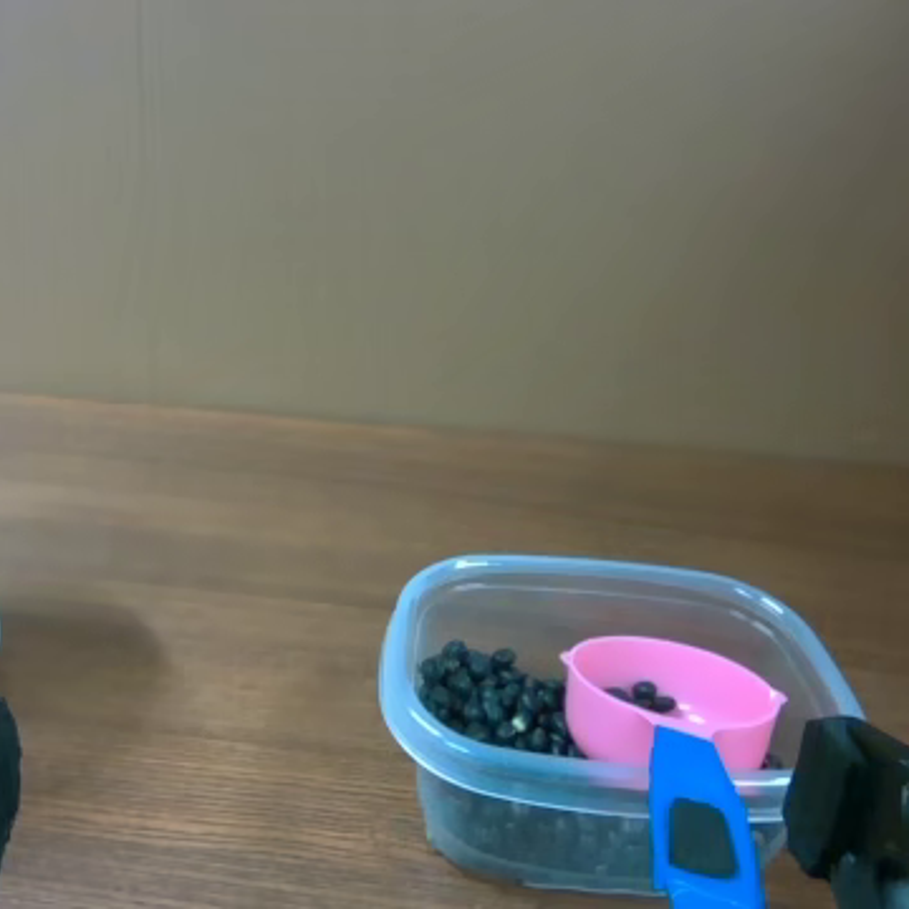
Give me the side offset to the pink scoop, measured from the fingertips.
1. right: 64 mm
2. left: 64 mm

1

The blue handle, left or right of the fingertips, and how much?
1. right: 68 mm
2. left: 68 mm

1

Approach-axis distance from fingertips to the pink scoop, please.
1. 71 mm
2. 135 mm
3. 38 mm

2

